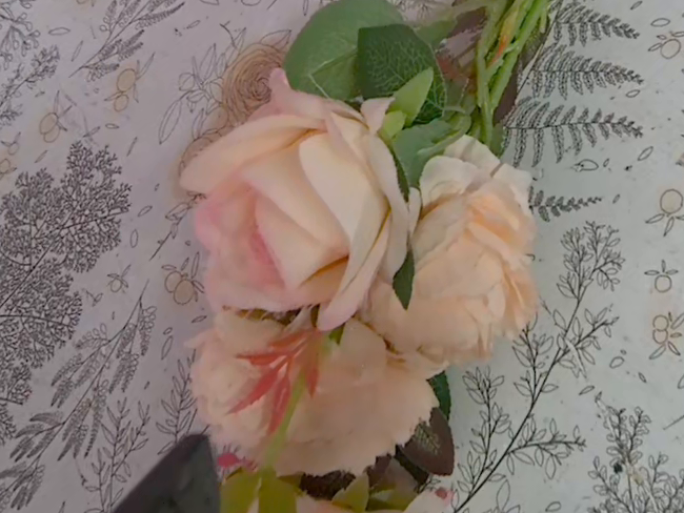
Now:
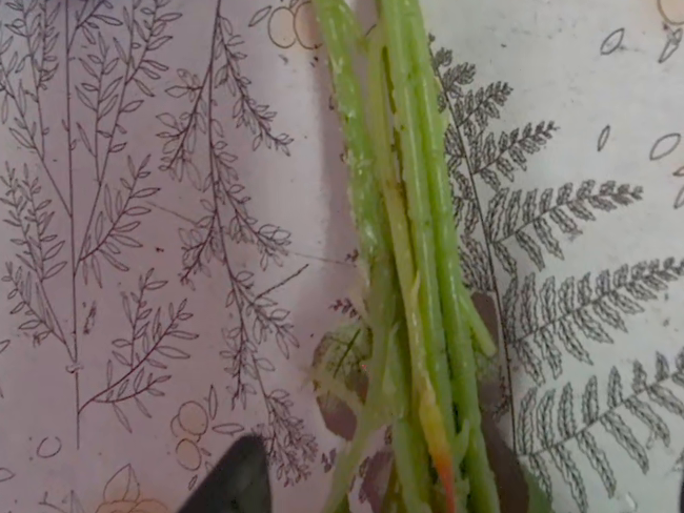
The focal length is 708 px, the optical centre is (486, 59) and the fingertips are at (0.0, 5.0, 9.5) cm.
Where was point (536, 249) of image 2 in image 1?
[574, 35]
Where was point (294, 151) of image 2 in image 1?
out of view
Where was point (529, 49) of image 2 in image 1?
out of view
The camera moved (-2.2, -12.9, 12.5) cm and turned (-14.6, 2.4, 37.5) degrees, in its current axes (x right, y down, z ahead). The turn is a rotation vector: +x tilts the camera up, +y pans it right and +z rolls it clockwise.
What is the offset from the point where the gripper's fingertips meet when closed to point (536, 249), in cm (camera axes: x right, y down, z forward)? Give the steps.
Match in image 1: (574, 35)
Lens distortion: small
Without the rotation = (574, 35) rotated by (14.6, -2.4, -37.5) degrees = (456, -180)
Shift in y = -180 - 249 = -429 px
Pixels from centre = -180 - 59 = -239 px
Depth = (focal length * move down - pixels from centre * move ahead) / shift = (708 * (-12.9) - (-239) * 12.5) / (-429) = (-9133.2 - (-2987.5)) / (-429) = -6145.7 / (-429) = 14.3 cm
Right of the camera: about 1.0 cm
Down from the camera: about 3.6 cm
Offset = (right, down, depth) - fingertips = (1.0, 3.6, 14.3) - (0.0, 5.0, 9.5) = (1.0, -1.4, 4.8) cm
Would the fingertips close on that exact spot? no
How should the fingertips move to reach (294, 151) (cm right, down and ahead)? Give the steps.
Match in image 1: out of view, so can't triangulate
Estimated depth: about 16.2 cm
Right of the camera = (x - centre x) * depth / focal length = (294 - 486) * 16.2 / 708 = -4.4 cm
Down from the camera = (y - centre y) * depth / focal length = (151 - 59) * 16.2 / 708 = 2.1 cm
Offset = (right, down, depth) - fingertips = (-4.4, 2.1, 16.2) - (0.0, 5.0, 9.5) = (-4.4, -2.9, 6.7) cm
Would the fingertips close on that exact spot? no
